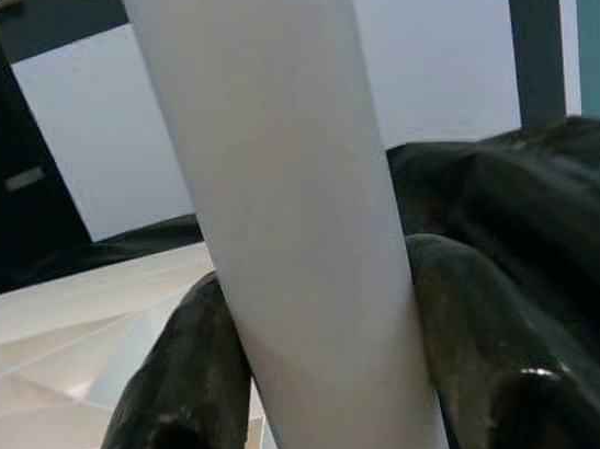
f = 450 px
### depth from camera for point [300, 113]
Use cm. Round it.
Approximately 6 centimetres

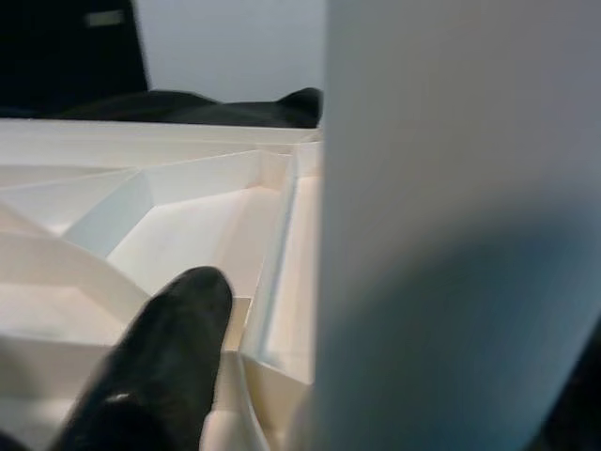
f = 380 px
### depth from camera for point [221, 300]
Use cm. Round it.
Approximately 9 centimetres

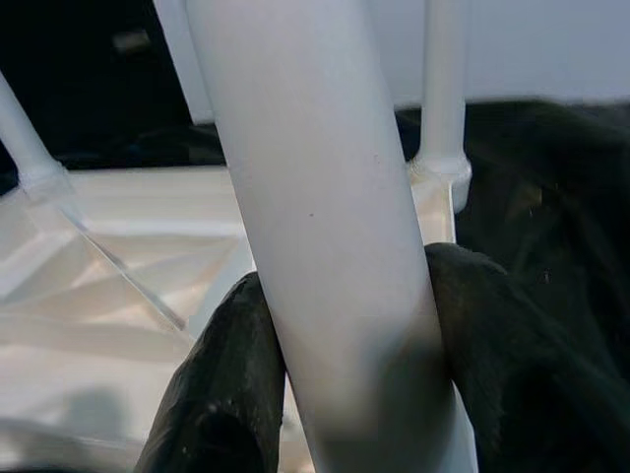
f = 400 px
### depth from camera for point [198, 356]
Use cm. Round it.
Approximately 7 centimetres

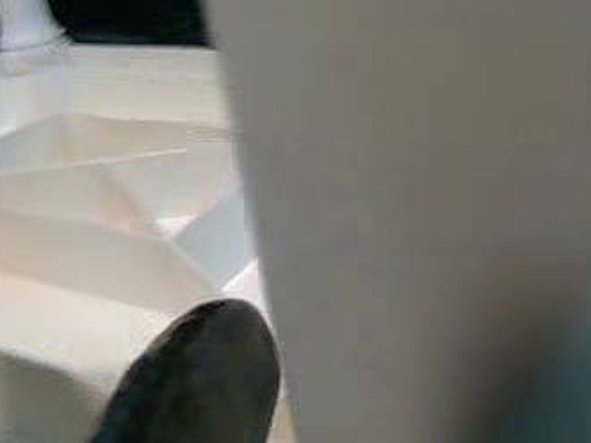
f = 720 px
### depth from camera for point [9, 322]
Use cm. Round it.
Approximately 30 centimetres

